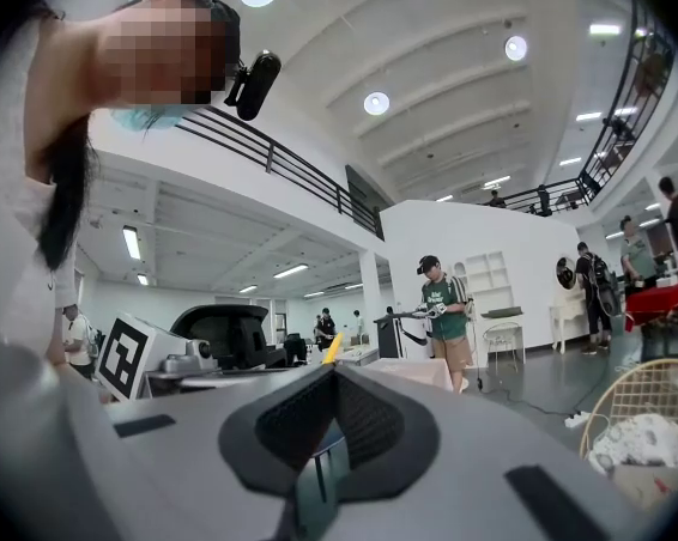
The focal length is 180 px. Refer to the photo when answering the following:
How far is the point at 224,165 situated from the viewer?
1523mm

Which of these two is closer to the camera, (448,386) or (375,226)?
(448,386)

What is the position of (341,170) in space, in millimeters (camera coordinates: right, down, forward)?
(68, -2256, 3810)

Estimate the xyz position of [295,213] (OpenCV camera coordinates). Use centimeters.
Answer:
(-53.8, -70.6, 216.2)

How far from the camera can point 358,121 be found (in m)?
4.049

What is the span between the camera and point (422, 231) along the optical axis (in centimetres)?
352.0

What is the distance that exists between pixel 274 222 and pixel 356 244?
1.388 metres

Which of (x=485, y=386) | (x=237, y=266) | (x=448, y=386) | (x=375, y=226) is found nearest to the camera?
(x=448, y=386)

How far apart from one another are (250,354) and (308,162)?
3435 millimetres

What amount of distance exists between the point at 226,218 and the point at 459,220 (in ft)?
12.978

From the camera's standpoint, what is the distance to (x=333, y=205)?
3198 millimetres

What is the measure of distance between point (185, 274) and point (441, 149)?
796.0cm

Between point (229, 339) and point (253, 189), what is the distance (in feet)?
6.008

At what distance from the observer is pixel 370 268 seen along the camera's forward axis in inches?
131.94

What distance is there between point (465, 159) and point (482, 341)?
18.578ft

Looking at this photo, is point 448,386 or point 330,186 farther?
point 330,186

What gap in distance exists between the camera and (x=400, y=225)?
12.658 ft

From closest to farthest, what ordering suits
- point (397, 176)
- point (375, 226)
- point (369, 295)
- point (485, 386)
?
point (485, 386) → point (369, 295) → point (375, 226) → point (397, 176)

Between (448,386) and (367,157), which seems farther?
(367,157)

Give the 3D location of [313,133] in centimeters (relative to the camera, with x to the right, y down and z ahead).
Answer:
(-52.5, -285.0, 325.4)

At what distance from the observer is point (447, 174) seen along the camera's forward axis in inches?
215.73

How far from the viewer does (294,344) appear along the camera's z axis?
11.870 ft

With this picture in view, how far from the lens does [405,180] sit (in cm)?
586.6
